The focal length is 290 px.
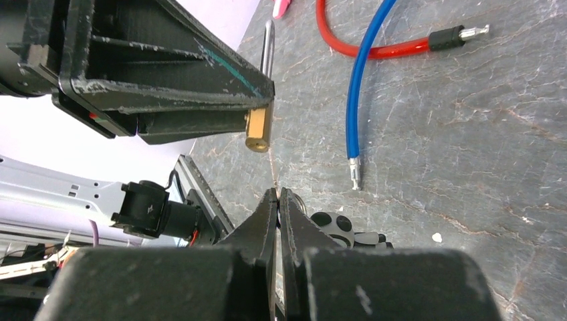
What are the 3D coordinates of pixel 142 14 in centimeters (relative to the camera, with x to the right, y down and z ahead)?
(-6.9, -7.3, 14.2)

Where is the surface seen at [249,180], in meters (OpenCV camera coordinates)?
(-0.051, 0.031, 0.459)

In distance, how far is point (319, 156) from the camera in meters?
0.346

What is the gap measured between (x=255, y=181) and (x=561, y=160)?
0.346 metres

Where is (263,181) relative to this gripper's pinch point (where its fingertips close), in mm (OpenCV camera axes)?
(-26, 12, 275)

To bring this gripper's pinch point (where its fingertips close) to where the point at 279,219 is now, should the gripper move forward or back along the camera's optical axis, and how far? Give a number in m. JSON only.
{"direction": "back", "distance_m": 0.044}

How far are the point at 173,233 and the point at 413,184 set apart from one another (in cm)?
41.7

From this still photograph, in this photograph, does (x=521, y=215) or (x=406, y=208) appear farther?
(x=406, y=208)

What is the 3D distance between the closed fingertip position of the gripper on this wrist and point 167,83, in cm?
7.6

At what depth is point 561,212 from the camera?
0.542ft

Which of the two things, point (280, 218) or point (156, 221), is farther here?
point (156, 221)

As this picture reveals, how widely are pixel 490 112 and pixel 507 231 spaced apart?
0.087 m

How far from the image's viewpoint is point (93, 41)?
0.119 meters

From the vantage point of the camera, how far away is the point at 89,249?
3.5 cm

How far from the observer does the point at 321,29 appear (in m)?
0.417

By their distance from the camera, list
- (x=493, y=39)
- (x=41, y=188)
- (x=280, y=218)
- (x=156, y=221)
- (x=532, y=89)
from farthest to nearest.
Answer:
1. (x=156, y=221)
2. (x=41, y=188)
3. (x=493, y=39)
4. (x=532, y=89)
5. (x=280, y=218)

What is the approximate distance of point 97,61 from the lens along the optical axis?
4.80 inches

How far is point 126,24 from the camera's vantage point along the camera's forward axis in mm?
138

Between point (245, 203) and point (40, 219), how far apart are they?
0.580 m

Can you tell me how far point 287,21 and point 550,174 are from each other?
0.485 m

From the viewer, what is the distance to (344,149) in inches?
12.52

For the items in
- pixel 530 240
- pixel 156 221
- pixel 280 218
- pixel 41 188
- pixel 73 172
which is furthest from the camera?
pixel 73 172

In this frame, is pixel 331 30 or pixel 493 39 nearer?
pixel 493 39

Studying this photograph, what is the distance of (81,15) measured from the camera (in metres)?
0.120

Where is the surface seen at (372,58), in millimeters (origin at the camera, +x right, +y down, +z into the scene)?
(101, -116, 324)

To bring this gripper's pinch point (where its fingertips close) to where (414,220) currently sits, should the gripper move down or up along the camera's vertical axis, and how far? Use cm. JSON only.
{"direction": "down", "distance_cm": 3.0}

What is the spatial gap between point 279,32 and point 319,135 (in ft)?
0.969
